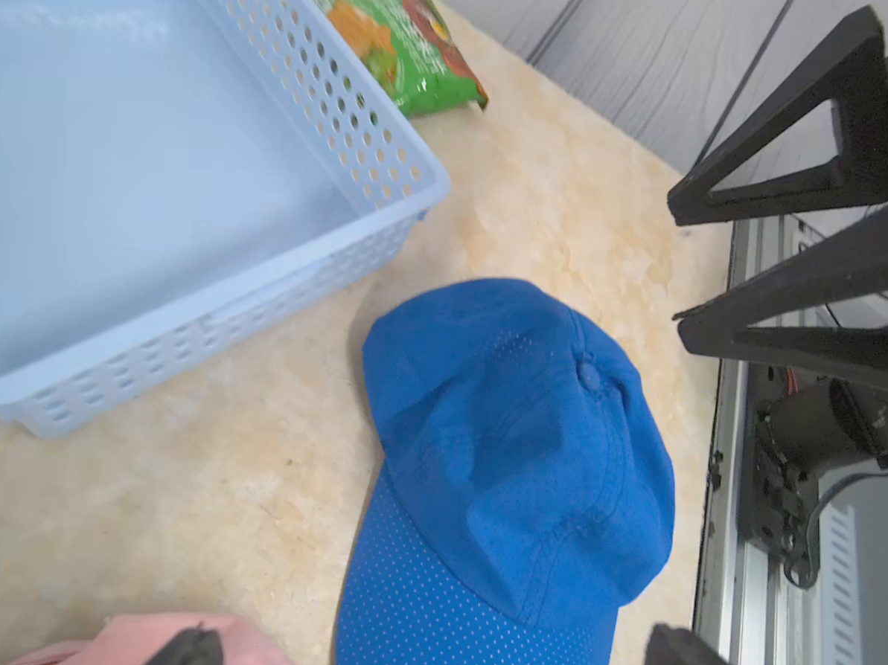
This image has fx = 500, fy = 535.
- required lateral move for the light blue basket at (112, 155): Left.
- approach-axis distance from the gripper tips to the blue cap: 12.1 cm.
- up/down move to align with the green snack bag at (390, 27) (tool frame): Up by 12.9 cm.
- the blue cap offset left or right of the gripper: Right by 4.8 cm.
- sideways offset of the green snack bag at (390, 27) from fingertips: Left by 2.3 cm.
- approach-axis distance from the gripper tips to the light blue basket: 26.4 cm.
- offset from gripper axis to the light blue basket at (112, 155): Left by 18.8 cm / up by 5.5 cm.
